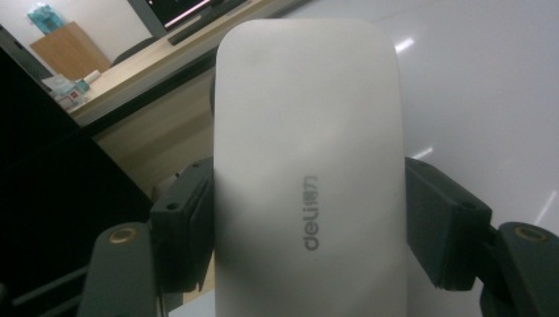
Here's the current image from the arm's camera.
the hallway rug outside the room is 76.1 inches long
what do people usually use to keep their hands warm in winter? gloves or mittens
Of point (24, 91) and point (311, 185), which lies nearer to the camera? point (311, 185)
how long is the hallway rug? 76.1 inches
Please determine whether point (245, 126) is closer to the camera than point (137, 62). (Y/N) Y
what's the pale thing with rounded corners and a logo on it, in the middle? it looks like a deli whiteboard eraser.
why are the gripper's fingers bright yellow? they're not, they're black
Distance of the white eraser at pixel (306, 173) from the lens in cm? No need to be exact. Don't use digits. nine centimetres
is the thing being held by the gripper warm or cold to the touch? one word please unknown
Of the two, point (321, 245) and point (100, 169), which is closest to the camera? point (321, 245)
